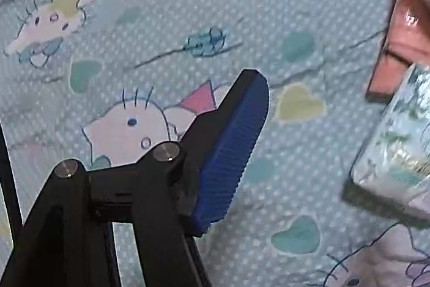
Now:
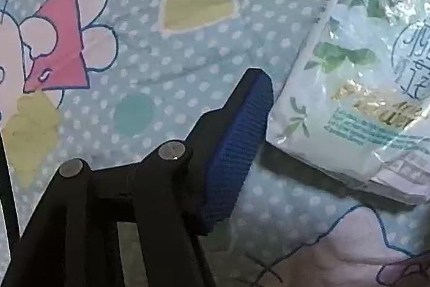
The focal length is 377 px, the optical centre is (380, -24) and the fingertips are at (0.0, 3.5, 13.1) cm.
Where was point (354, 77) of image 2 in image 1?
[401, 149]
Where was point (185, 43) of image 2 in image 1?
[294, 129]
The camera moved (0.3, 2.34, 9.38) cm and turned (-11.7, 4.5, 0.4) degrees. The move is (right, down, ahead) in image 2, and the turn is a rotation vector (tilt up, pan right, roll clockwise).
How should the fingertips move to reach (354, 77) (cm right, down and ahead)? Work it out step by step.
In image 1: (401, 149)
Lens distortion: too large to triangulate
Depth ≈ 9.5 cm
Right of the camera = (x - centre x) * depth / focal length = (354 - 380) * 9.5 / 377 = -0.7 cm
Down from the camera = (y - centre y) * depth / focal length = (77 - (-24)) * 9.5 / 377 = 2.5 cm
From the fingertips = (right, down, depth) - fingertips = (-0.7, 2.5, 9.5) - (0.0, 3.5, 13.1) = (-0.7, -1.0, -3.6) cm
If I closed now, would that point be between the fingertips? maybe
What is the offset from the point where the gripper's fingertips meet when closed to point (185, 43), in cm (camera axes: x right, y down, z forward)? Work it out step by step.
In image 1: (294, 129)
Lens distortion: too large to triangulate
Depth ≈ 11.8 cm
Right of the camera ≈ -6.8 cm
Down from the camera ≈ 2.4 cm
From the fingertips = (right, down, depth) - fingertips = (-6.8, 2.4, 11.8) - (0.0, 3.5, 13.1) = (-6.8, -1.1, -1.3) cm
If I closed now, would that point be between the fingertips? no
